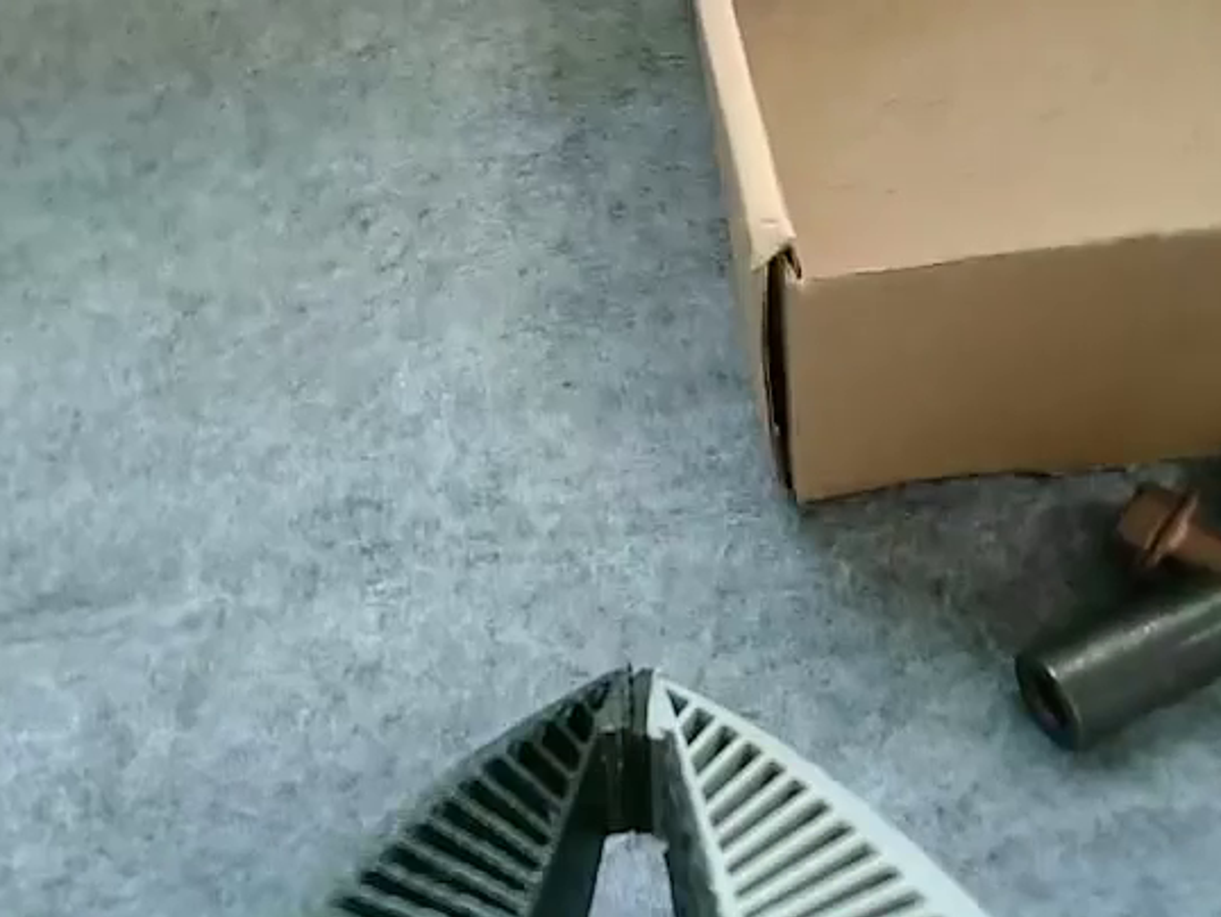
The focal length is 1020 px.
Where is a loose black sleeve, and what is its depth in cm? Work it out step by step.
Pixel: (1135, 659)
Edge pixels: (1110, 609), (1160, 706)
Span in pixels = sqrt((1160 - 1110)**2 + (706 - 609)**2) = 109 px
True span ~ 1.7 cm
Distance = focal length * true span / span in pixels = 1020 * 1.7 / 109 = 15.9 cm
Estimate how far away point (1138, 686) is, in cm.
16.0
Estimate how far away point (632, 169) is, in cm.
25.3
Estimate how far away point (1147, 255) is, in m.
0.148
